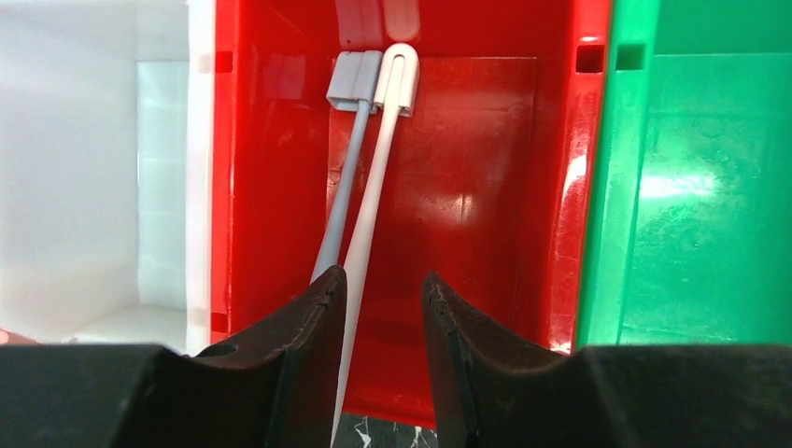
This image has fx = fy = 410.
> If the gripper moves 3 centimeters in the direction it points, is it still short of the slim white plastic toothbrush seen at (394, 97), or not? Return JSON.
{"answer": true}
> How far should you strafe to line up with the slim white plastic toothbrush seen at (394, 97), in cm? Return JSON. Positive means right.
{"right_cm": 0.5}
